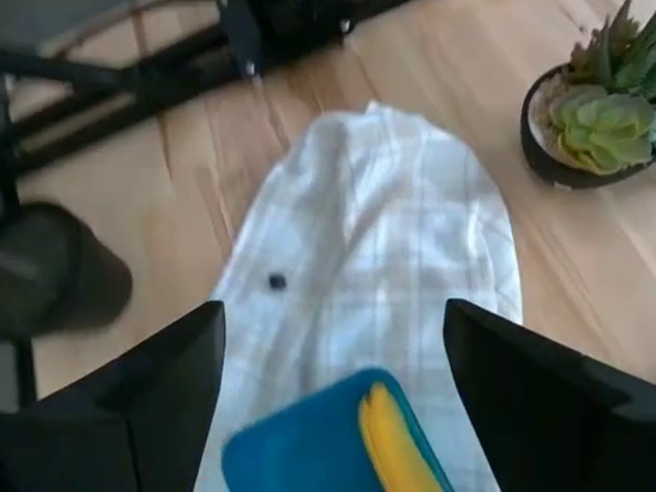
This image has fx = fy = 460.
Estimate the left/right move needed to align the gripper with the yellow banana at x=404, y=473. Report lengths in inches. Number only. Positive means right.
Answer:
2.3
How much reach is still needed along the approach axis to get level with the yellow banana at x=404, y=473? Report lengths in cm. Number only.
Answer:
12.6
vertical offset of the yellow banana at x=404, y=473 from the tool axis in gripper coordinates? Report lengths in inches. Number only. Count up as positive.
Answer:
-7.4
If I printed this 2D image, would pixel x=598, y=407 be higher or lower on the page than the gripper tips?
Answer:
lower
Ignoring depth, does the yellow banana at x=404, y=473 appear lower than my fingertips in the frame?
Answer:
yes
